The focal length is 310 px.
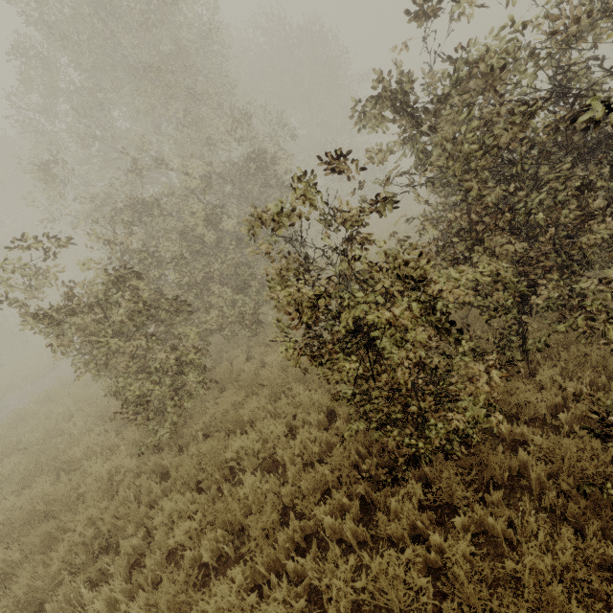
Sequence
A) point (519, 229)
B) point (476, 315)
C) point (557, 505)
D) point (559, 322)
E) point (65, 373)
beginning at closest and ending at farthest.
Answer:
point (557, 505)
point (519, 229)
point (559, 322)
point (476, 315)
point (65, 373)

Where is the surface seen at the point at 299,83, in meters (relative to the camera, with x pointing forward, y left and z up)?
(21.55, 0.51, 15.66)

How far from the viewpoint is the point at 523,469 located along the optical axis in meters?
3.82

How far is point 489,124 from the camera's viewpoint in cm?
349

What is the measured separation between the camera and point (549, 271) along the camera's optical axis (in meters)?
4.52

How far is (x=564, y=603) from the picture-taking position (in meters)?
2.47

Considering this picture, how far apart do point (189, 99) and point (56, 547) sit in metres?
10.5

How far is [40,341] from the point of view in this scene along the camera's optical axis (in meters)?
20.7

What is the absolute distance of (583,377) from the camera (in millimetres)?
4422

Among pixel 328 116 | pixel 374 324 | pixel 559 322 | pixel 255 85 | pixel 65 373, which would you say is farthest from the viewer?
pixel 328 116

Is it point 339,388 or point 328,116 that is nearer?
point 339,388

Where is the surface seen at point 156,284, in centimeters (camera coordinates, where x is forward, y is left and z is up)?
(757, 370, 53)

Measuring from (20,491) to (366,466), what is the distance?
23.7 ft

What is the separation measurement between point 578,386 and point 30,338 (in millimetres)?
29230

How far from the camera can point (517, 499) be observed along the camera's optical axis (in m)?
3.62

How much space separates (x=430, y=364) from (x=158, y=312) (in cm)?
499

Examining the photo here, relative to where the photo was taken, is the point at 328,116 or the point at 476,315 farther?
the point at 328,116

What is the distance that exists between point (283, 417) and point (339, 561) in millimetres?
2871

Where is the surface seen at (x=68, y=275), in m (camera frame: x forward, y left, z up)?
(27.09, 21.04, 2.75)

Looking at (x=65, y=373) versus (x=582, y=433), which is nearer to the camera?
(x=582, y=433)

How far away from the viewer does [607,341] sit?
324 cm

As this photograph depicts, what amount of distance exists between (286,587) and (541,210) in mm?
5574

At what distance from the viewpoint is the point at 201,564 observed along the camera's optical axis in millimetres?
4051
